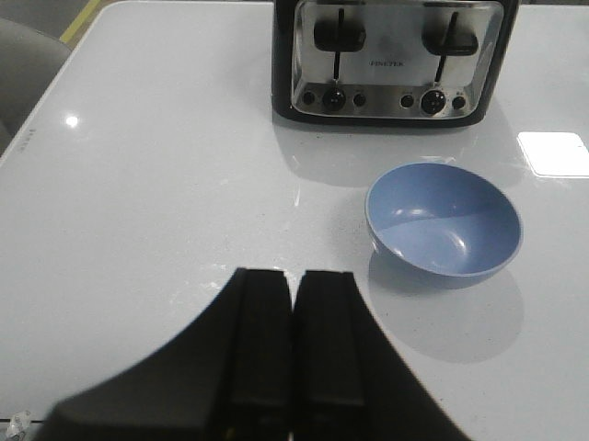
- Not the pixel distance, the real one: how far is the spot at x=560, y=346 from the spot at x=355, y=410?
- Around 37.9cm.
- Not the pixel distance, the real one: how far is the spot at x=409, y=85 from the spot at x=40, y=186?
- Around 42.6cm.
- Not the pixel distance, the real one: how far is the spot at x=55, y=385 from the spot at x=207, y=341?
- Around 33.7cm.
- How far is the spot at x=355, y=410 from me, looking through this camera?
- The spot at x=355, y=410 sits about 7.0cm away.
